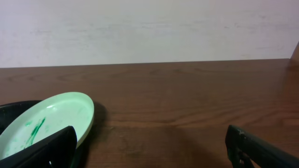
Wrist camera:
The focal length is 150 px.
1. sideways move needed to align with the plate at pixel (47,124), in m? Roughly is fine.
0.22 meters to the left
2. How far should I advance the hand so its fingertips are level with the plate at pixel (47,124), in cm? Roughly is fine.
19 centimeters
